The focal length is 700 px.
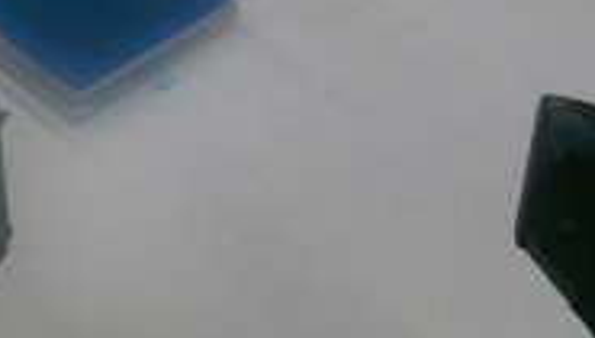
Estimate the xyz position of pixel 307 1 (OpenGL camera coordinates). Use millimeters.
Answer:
(4, 72, -301)

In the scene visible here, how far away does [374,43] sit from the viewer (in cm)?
29.3

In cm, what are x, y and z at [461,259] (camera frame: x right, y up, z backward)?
(5.0, -2.7, -22.7)

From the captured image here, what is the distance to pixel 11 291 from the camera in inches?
6.89

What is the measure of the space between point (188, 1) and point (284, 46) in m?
0.044

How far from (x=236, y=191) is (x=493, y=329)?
8.4 cm

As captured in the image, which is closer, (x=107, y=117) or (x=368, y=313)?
(x=368, y=313)

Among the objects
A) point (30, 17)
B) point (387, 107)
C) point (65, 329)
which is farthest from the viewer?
point (387, 107)

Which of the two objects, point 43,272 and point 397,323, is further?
point 397,323

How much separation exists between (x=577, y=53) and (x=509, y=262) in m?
0.140

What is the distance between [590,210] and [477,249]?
144 millimetres

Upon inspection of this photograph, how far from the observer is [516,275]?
228 millimetres

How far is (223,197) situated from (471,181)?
8.9cm

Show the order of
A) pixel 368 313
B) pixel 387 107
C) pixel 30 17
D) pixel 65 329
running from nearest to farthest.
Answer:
1. pixel 65 329
2. pixel 368 313
3. pixel 30 17
4. pixel 387 107

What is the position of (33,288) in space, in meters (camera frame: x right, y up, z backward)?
(-0.069, -0.031, -0.177)

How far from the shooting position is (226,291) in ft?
0.637

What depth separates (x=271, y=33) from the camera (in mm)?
279

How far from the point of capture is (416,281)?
216 mm

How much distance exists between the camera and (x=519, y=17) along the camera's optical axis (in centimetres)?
33.8

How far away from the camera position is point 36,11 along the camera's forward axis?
227mm

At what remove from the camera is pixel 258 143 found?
0.235 m

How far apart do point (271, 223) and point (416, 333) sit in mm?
51
